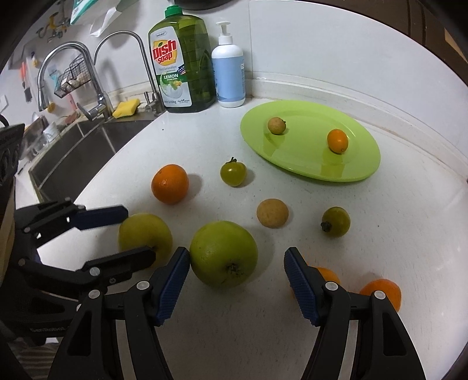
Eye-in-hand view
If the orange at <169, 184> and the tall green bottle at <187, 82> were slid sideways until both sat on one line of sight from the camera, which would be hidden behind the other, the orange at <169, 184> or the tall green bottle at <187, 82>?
The tall green bottle
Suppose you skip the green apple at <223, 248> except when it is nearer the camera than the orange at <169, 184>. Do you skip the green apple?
No
